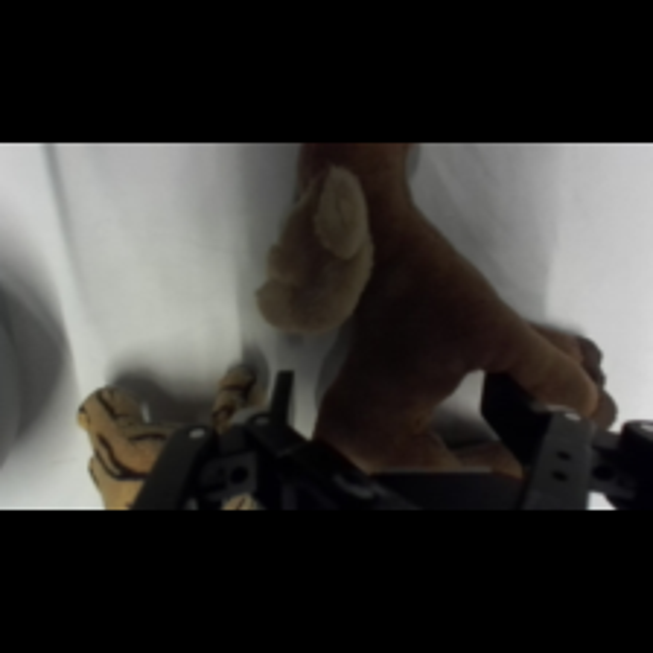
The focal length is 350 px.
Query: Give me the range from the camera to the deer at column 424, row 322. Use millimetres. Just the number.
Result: 131
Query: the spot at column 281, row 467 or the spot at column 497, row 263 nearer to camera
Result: spot at column 281, row 467
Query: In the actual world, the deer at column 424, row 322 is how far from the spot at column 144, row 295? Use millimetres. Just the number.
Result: 137
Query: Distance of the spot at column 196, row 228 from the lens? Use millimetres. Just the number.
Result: 170
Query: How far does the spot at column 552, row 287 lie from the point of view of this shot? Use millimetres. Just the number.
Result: 181
